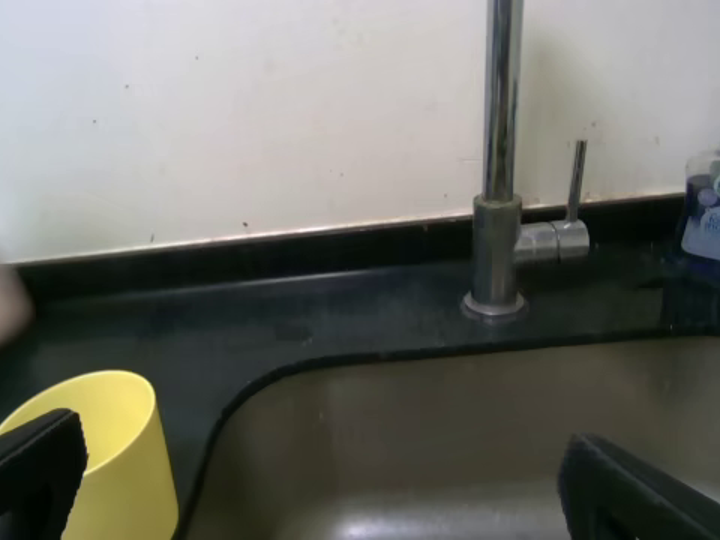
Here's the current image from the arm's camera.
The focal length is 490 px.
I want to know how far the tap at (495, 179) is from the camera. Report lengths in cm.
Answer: 37.3 cm
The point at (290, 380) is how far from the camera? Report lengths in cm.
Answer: 36.0 cm
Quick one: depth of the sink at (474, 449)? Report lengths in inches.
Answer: 15.9 in
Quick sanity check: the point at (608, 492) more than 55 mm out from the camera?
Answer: yes
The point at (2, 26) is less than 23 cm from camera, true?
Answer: no
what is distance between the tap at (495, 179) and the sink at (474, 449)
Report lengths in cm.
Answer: 21.6 cm
